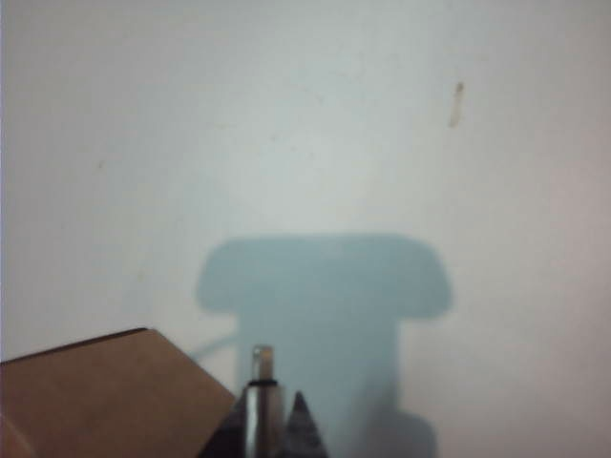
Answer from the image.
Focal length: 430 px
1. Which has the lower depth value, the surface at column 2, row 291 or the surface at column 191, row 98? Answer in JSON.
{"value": "surface at column 191, row 98"}
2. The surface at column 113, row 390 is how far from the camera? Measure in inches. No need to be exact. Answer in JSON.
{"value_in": 5}
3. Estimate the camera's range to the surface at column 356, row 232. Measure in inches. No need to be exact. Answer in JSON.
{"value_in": 6}
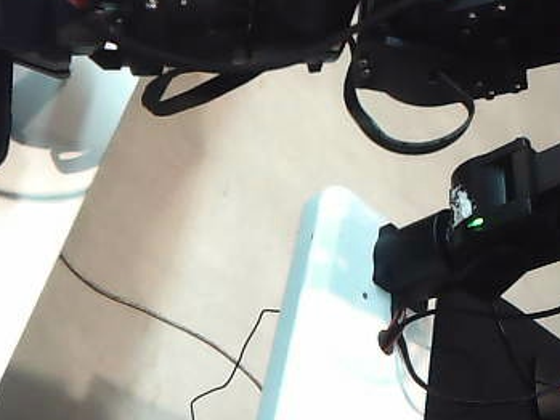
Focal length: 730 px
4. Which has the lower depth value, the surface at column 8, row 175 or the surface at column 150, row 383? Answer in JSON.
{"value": "surface at column 8, row 175"}
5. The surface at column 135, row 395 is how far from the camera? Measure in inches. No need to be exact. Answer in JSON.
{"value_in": 48}
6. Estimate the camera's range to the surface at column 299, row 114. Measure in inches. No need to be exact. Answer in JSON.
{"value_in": 70}
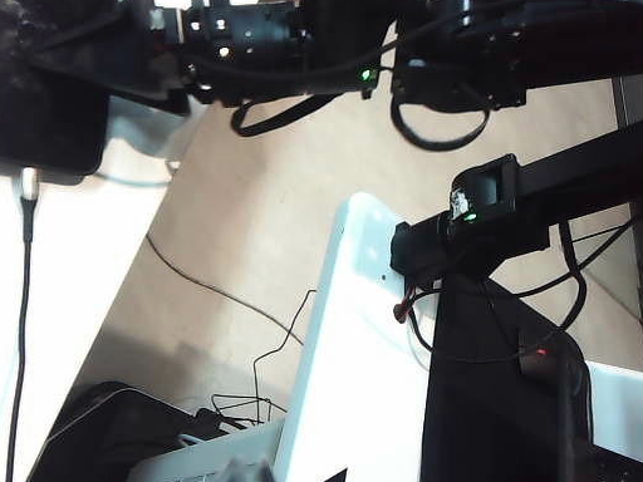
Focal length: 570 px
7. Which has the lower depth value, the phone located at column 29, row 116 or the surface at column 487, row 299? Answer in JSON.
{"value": "phone located at column 29, row 116"}
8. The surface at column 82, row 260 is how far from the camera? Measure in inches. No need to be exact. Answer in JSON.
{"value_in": 14}
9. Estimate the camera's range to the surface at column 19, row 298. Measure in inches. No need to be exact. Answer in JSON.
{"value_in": 13}
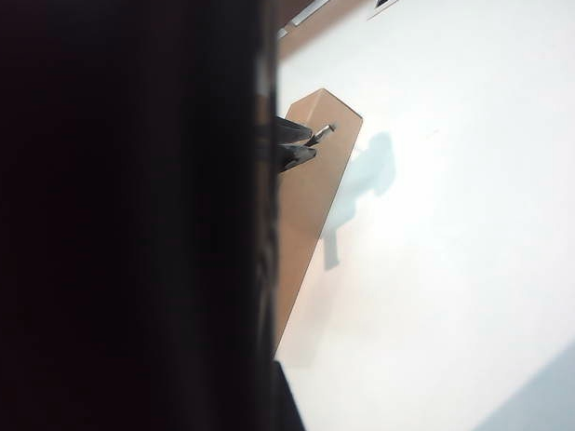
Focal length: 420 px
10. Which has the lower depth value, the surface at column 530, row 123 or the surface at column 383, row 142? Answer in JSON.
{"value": "surface at column 530, row 123"}
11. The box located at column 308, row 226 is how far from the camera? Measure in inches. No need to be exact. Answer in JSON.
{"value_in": 18}
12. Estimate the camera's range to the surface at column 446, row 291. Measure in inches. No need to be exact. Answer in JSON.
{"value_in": 12}
